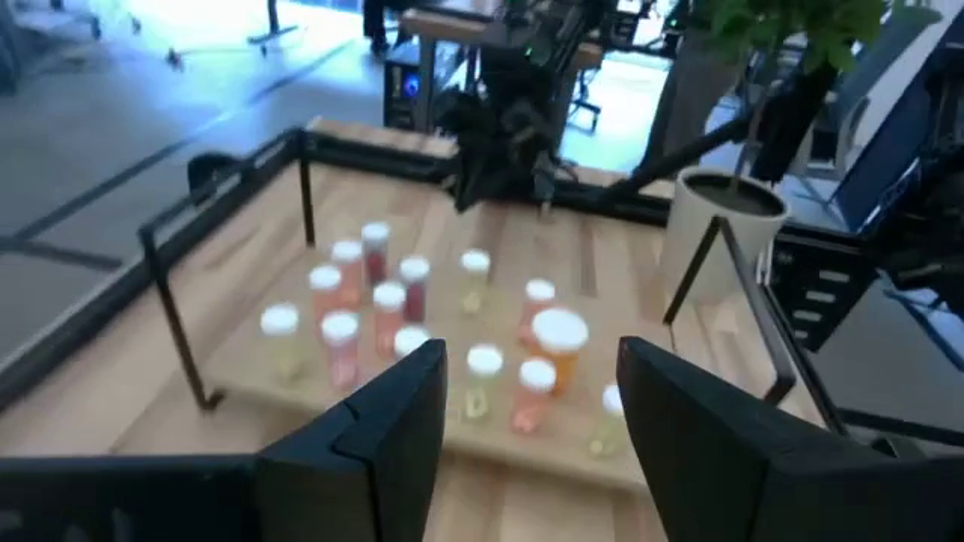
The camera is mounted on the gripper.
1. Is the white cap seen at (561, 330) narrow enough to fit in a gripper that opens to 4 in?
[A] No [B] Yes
B
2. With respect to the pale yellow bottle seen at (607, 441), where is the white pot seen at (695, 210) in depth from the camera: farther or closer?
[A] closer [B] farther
B
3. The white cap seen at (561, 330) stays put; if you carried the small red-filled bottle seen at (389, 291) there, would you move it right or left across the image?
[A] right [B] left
A
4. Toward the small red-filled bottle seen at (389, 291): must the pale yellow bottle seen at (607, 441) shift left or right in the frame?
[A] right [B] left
B
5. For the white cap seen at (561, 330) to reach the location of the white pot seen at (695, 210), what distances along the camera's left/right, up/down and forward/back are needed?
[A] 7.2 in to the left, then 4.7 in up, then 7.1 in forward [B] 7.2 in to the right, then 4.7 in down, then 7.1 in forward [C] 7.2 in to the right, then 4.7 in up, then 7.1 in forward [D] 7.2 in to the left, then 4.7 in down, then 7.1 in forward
C
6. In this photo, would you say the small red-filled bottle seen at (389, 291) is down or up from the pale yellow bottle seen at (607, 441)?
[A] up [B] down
A
